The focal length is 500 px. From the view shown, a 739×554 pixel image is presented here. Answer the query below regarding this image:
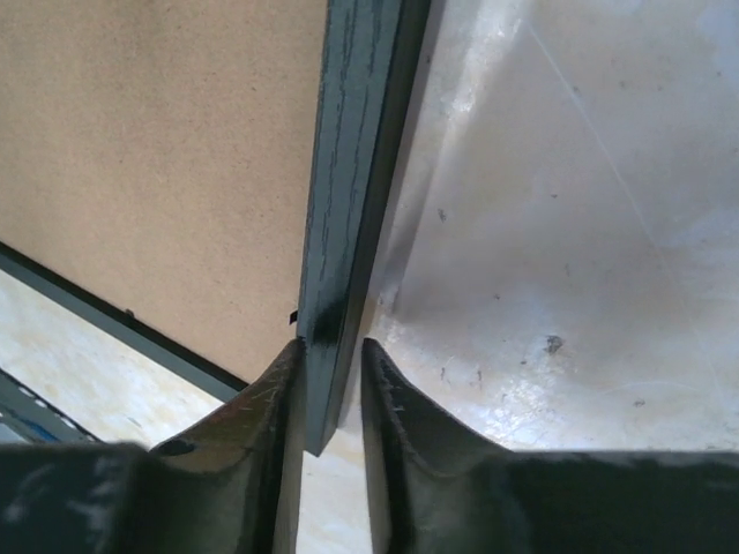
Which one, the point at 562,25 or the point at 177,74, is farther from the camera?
the point at 177,74

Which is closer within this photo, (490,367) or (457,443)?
(457,443)

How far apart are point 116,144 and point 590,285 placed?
14.9 centimetres

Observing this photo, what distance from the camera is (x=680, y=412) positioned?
0.407 ft

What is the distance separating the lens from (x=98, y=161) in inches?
6.75

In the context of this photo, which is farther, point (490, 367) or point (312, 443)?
point (312, 443)

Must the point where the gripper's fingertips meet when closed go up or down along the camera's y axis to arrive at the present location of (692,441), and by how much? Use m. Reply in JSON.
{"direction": "down", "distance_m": 0.020}

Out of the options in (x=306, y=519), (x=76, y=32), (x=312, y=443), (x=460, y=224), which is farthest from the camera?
(x=306, y=519)

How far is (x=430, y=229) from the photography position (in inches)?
5.00

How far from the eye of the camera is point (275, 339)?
0.605 ft

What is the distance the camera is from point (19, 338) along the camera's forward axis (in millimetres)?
330

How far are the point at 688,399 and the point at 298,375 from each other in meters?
0.094

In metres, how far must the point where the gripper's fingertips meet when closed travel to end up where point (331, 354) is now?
0.004

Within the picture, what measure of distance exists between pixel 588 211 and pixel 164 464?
98 millimetres

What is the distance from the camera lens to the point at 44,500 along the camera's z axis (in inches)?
1.20

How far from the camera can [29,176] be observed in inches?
7.84

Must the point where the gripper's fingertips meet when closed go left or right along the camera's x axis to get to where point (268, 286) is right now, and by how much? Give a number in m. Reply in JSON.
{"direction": "left", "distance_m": 0.024}

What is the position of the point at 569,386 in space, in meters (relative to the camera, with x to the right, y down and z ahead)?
(0.054, 0.029, 0.136)

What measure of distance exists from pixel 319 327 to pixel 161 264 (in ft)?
0.267

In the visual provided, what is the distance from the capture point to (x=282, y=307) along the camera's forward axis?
171mm

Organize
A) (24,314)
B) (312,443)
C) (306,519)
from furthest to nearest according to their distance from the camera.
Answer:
1. (24,314)
2. (306,519)
3. (312,443)

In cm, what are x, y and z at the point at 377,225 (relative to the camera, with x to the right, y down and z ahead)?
(0.2, -1.3, 12.9)

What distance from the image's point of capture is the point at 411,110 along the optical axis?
0.111 metres

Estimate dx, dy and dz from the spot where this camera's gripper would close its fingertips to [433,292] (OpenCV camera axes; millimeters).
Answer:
(28, -17, -11)

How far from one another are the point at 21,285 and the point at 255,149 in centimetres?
22.1

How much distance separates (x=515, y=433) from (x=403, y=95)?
10.6 cm

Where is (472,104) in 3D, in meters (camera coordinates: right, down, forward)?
(0.021, -0.036, 0.105)
